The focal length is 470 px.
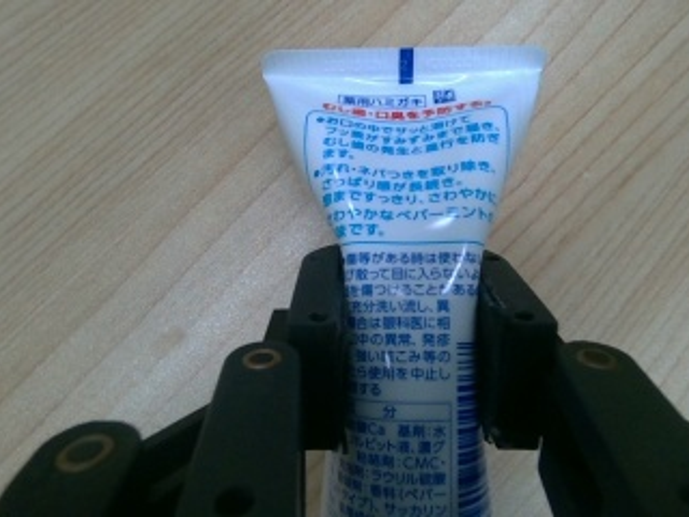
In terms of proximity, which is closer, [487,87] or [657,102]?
[487,87]

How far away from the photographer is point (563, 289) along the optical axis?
12.0cm

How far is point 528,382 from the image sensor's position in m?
0.075

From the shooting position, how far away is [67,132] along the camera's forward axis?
12.6 centimetres

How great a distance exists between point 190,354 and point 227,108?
0.066 m

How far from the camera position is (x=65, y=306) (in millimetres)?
123

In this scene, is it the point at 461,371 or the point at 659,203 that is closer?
the point at 461,371

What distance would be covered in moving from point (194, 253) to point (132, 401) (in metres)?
0.042

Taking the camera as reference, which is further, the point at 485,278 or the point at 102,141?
the point at 102,141

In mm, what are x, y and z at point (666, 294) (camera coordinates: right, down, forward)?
(84, 9, 119)

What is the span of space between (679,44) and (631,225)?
0.051m

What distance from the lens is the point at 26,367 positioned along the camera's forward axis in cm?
12.2

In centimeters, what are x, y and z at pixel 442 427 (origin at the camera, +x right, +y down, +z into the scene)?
(1.7, 3.0, 8.2)

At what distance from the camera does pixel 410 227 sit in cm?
8.7

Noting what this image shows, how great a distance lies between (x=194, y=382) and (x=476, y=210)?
83mm

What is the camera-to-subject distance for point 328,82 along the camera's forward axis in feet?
0.313

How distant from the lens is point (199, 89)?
126mm
